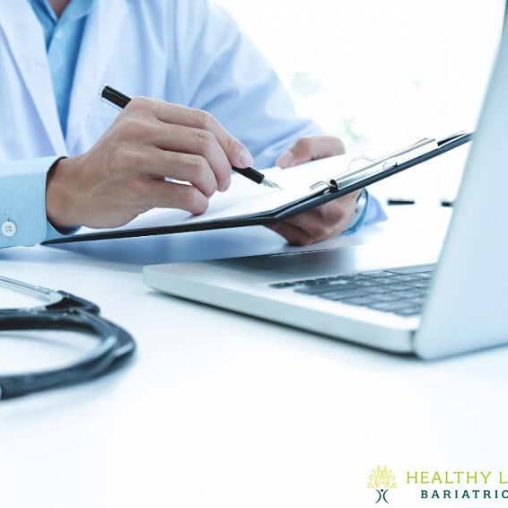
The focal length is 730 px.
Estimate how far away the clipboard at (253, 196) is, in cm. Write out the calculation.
Edge pixels: (49, 239), (426, 161)
Real size ≈ 30.2 cm
Apparent size = √((426 − 49)² + (239 − 161)²) = 385 px
Distance = focal length × real size ÷ apparent size = 730 × 30.2 ÷ 385 = 57.3 cm
